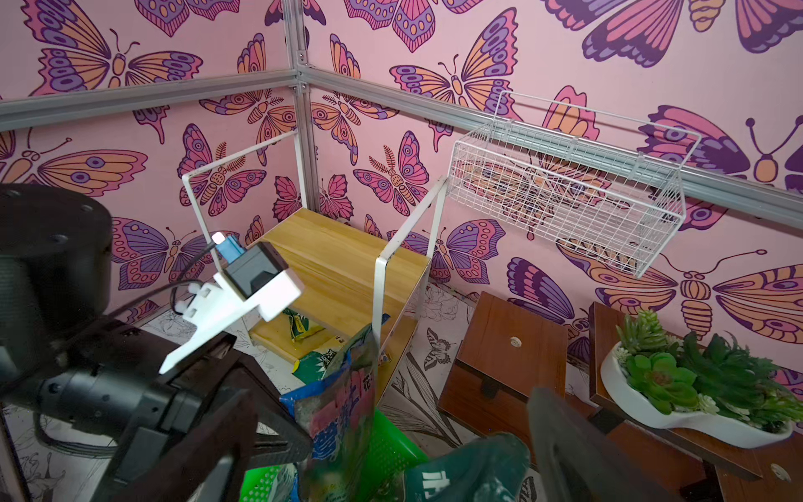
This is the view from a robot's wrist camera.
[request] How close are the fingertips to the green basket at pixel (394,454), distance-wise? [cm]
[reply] 38.4
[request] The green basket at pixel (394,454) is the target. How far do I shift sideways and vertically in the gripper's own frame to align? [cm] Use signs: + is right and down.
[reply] (-0.2, 34.2)
